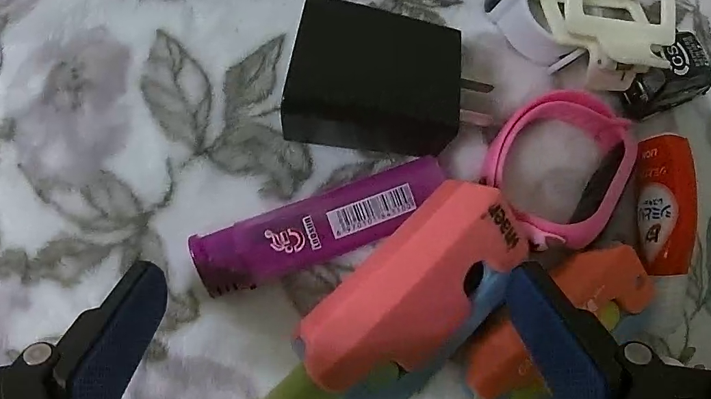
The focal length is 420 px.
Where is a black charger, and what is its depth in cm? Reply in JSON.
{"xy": [370, 81], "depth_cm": 11.7}
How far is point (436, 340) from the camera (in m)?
0.101
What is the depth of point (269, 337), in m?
0.120
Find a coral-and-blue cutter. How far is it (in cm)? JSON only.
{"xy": [404, 307], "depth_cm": 10.0}
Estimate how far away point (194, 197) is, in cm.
13.2
